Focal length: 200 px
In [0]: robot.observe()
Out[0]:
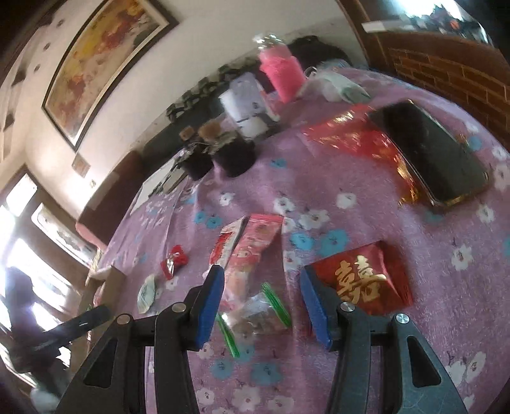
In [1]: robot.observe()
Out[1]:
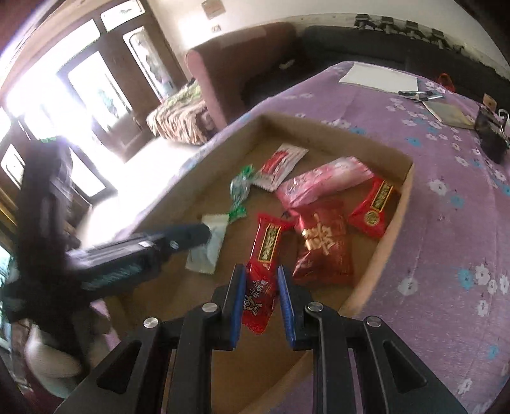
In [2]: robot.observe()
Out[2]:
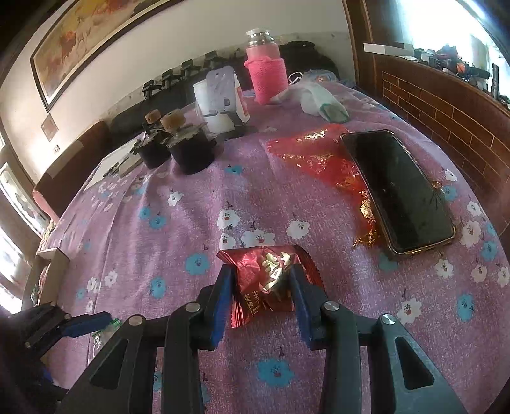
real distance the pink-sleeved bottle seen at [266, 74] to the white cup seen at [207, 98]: 15 cm
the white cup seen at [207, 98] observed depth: 27 cm
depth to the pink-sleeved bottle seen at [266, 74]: 32 cm
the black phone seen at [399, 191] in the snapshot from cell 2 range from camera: 14 cm
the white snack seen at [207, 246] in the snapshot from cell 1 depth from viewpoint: 17 cm
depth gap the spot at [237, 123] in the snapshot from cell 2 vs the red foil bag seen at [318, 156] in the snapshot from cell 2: 14 cm
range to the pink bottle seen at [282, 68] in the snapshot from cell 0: 32 cm
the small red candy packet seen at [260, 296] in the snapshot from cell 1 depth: 11 cm
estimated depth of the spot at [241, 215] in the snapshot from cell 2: 18 cm
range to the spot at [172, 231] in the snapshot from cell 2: 20 cm
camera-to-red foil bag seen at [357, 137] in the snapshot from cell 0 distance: 17 cm
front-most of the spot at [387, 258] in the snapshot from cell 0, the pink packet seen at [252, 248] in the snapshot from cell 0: The spot at [387, 258] in the snapshot from cell 0
